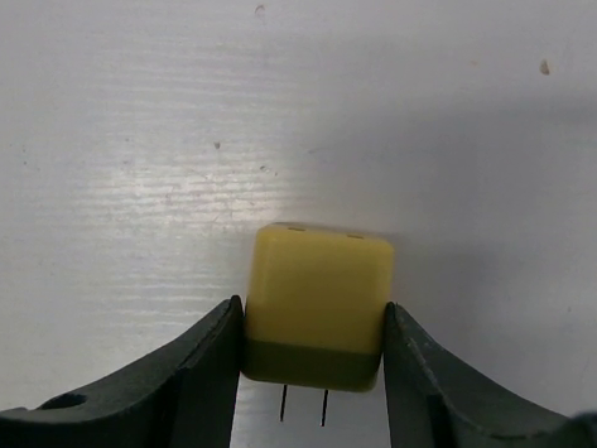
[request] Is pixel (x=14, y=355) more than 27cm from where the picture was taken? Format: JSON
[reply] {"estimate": false}
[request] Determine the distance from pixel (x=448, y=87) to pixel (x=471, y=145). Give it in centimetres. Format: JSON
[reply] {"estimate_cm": 2.0}
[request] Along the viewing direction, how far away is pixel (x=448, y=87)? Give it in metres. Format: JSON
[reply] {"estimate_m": 0.157}
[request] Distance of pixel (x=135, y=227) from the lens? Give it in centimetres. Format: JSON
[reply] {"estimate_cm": 16.5}
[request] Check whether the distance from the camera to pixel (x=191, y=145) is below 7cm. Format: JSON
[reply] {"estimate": false}
